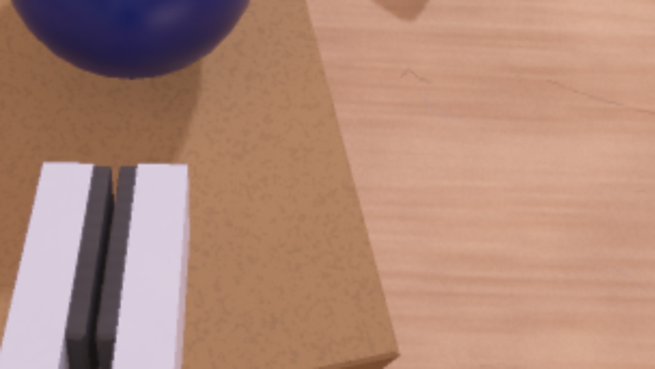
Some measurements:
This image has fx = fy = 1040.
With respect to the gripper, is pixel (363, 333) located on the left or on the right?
Aligning the TCP with pixel (363, 333) requires a shift to the right.
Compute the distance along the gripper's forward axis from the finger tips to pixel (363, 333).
In the gripper's forward direction, the gap from the tips to pixel (363, 333) measures 0.6 centimetres.
